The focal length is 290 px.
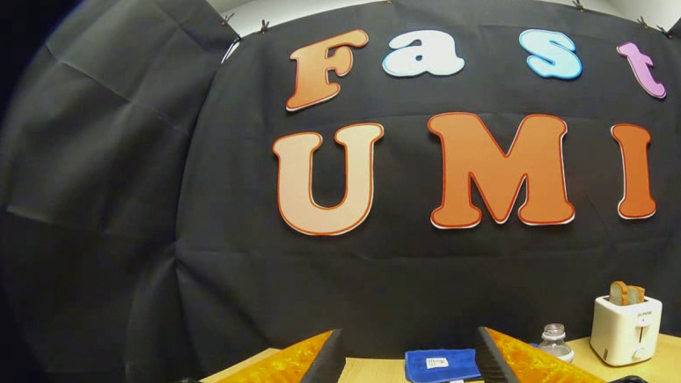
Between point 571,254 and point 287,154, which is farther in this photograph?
point 287,154

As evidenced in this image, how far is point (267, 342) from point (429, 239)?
0.583 m

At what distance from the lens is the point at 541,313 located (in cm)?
47.5

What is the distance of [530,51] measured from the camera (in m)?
0.619

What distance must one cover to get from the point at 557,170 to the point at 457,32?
0.592 meters

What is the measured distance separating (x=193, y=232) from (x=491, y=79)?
3.113ft

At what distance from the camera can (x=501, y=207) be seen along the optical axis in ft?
1.844

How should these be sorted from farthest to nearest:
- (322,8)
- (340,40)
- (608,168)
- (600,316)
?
(322,8) > (340,40) > (608,168) > (600,316)

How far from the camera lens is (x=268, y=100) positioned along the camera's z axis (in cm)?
87.9

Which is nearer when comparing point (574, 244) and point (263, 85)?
point (574, 244)

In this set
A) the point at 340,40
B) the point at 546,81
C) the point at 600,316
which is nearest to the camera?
the point at 600,316

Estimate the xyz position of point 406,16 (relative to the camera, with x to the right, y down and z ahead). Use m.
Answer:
(0.184, -0.713, 0.801)

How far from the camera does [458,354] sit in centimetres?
51.6

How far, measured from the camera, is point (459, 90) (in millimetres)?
669

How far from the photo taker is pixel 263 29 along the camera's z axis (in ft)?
3.236

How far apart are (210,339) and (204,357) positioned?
7.4cm

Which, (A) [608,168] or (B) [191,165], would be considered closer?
(A) [608,168]

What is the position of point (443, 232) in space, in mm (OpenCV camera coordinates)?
(234, 105, 608)

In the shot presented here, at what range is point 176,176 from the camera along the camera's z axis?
720 mm

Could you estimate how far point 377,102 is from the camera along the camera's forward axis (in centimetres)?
74.3

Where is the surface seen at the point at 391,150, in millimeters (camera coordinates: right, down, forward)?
(124, -119, 693)

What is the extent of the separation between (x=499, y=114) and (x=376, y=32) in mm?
531

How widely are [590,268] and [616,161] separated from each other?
335mm
